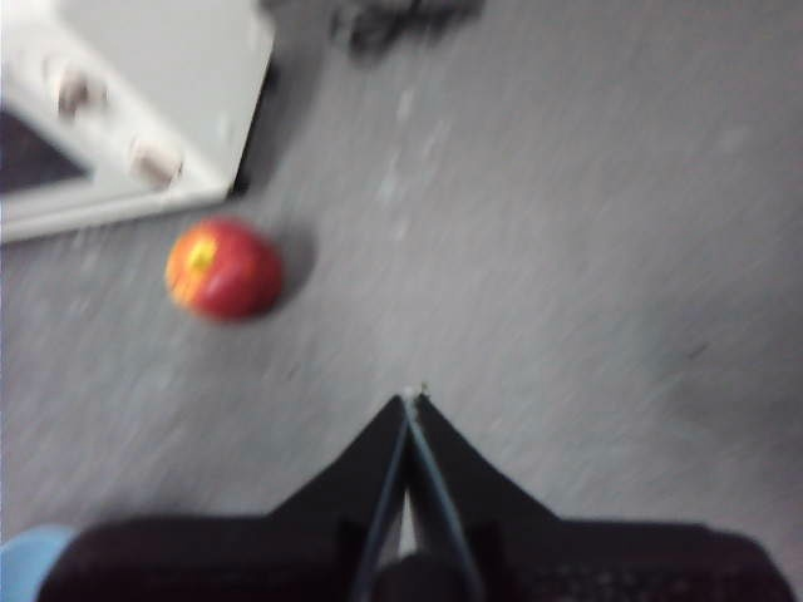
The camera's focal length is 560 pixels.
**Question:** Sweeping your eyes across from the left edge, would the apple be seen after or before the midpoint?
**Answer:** before

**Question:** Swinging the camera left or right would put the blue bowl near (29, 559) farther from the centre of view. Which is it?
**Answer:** right

